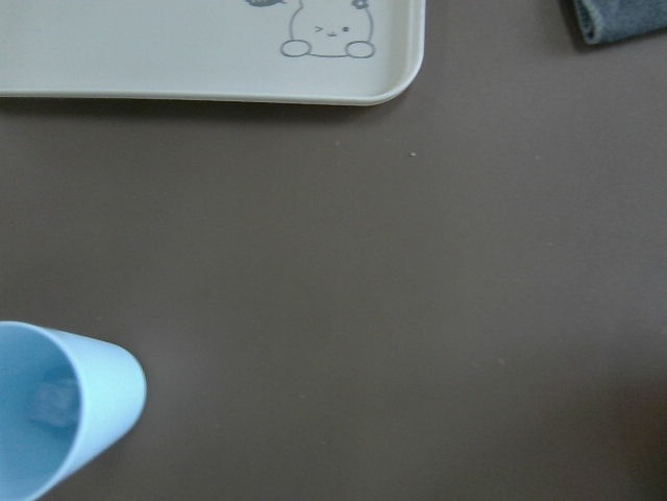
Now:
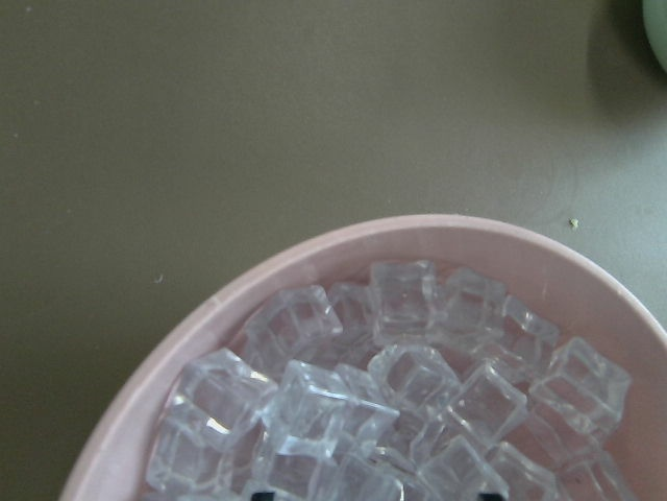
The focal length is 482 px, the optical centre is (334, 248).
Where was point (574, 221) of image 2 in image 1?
out of view
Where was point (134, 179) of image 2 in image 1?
[628, 261]
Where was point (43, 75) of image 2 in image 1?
[550, 201]
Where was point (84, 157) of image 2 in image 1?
[591, 252]
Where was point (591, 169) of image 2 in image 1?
out of view
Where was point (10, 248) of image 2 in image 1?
[563, 325]
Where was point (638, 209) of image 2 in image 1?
out of view
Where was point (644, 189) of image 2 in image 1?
out of view
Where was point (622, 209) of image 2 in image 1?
out of view
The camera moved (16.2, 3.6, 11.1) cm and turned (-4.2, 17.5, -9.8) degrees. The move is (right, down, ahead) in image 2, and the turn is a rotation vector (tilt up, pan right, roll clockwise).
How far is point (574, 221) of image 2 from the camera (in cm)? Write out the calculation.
Same point in image 1: out of view, so can't triangulate
Depth by eye ≈ 26.9 cm
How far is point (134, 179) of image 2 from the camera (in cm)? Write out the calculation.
Same point in image 1: (628, 261)
Lens distortion: small
Corrected for the turn = (628, 261) rotated by (4.2, -17.5, 9.8) degrees = (451, 258)
Disparity in x = 451 - 134 = 317 px
Pixels from centre = 451 - 334 = 117 px
Depth = (focal length × move right - pixels from centre × move ahead) / disparity = (482 × 16.2 - 117 × 11.1) / 317 = (7808.4 - 1298.7) / 317 = 6509.7 / 317 = 20.5 cm
